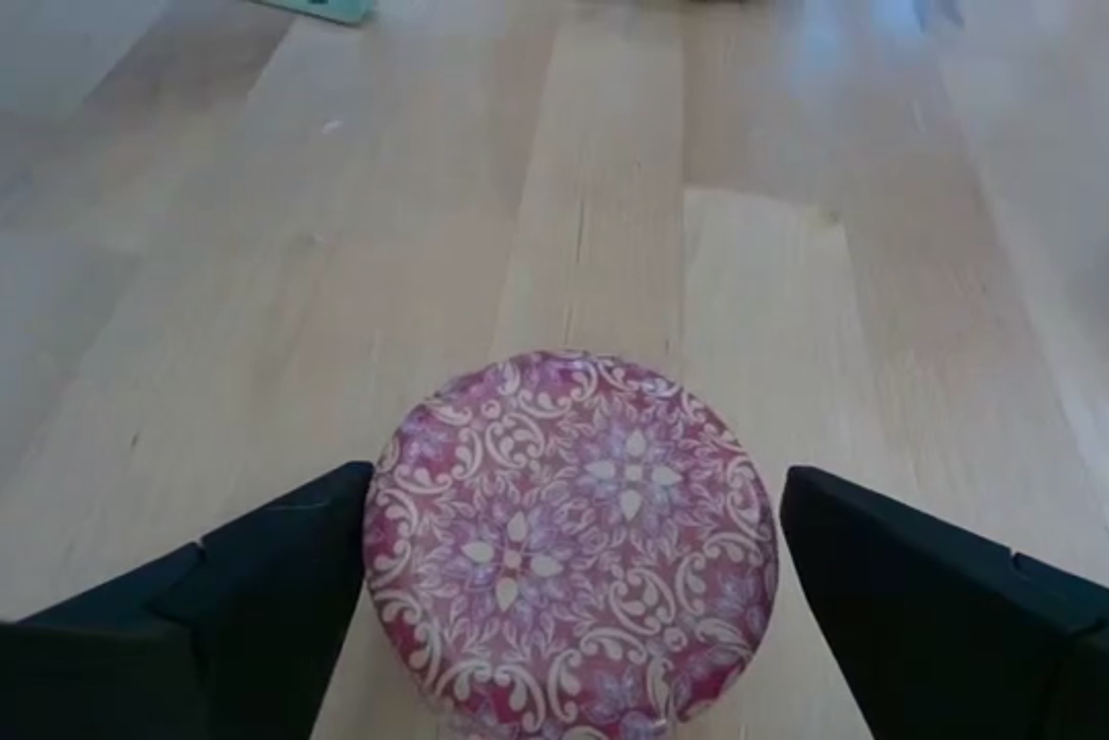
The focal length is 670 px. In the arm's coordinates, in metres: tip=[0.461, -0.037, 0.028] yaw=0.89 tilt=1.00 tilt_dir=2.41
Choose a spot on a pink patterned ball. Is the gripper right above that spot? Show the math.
Pink patterned ball: at (567, 539)
Where the gripper would land: (576, 492)
Offset right in the picture: about -0.004 m
Offset up in the picture: about -0.013 m
Picture right, in the arm's axes = (cos(yaw), sin(yaw)) = (cos(0.89), sin(0.89)) = (0.629, 0.777)
Picture up, in the arm's axes = (-sin(yaw), cos(yaw)) = (-0.777, 0.629)
Move = offset right * picture right + offset up * picture up = -0.004 * (0.629, 0.777) + (-0.013) * (-0.777, 0.629) = (0.008, -0.011) m
Target = tip + move = (0.461, -0.037) + (0.008, -0.011) = (0.469, -0.048) m
Length of the move = sqrt(0.008^2 + (-0.011)^2) = 0.014 m
Lined up (within 0.02 m)? 0.014 < 0.02, so yes
